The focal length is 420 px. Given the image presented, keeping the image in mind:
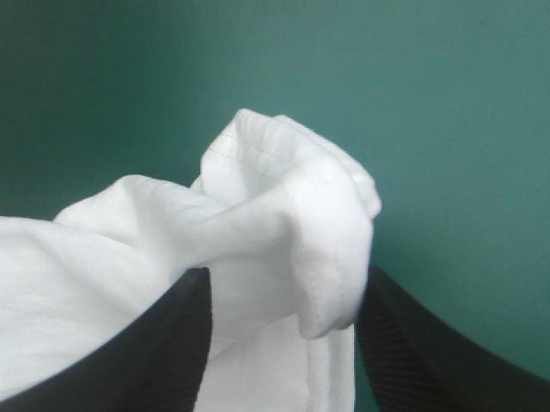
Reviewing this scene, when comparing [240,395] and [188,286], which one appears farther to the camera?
[240,395]

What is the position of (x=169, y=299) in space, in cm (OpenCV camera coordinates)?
(-2.4, 2.6, 9.9)

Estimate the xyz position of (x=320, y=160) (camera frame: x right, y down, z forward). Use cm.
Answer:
(1.3, -0.7, 11.6)

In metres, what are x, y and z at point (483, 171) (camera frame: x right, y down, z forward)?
(0.082, -0.006, 0.167)

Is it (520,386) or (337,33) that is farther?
(337,33)

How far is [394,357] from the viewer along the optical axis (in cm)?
8.9

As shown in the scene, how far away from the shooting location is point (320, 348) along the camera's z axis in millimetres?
153

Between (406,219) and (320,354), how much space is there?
0.203ft

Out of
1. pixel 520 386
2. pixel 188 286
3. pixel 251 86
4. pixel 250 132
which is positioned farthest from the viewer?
pixel 251 86

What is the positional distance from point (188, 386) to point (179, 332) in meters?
0.017

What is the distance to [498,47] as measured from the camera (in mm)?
165

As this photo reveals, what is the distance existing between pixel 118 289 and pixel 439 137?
13.5 centimetres

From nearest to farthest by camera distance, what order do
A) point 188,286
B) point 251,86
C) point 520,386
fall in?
1. point 520,386
2. point 188,286
3. point 251,86

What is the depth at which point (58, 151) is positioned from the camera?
181mm

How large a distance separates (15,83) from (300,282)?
0.154m

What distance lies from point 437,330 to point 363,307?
1.13 inches

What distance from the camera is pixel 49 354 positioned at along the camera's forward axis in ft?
0.556

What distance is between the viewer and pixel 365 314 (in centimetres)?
11.0

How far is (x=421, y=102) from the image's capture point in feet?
0.551

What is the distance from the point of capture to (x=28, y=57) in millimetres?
181

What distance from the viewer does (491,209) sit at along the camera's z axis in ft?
0.550

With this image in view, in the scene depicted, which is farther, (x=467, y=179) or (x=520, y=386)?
(x=467, y=179)

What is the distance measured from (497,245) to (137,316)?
140 mm
